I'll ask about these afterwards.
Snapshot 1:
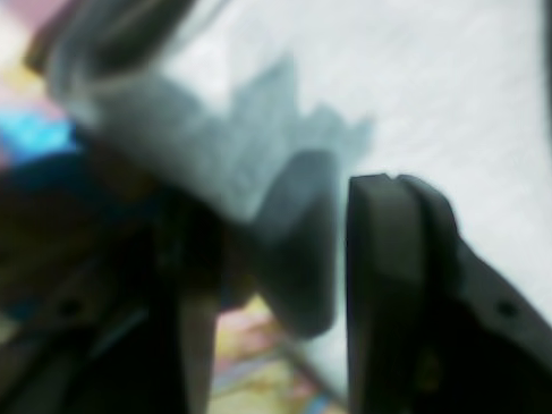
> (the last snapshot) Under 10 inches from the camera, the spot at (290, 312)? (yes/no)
yes
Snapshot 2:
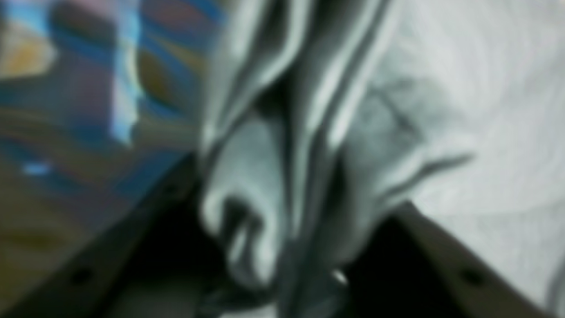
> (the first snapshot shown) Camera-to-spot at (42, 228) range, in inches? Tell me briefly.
Maybe 4.3 inches.
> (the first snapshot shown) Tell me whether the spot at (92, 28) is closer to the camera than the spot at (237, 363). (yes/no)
yes
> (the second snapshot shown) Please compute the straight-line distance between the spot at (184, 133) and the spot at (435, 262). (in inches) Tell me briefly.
approx 3.1 inches
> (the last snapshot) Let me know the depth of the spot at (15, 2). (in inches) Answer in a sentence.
I'd say 3.4 inches.
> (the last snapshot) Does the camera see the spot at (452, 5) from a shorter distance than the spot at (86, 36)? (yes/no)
no
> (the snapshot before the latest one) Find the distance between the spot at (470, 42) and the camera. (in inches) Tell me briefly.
Roughly 5.6 inches.
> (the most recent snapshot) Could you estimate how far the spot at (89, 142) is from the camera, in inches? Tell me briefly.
Maybe 4.1 inches.
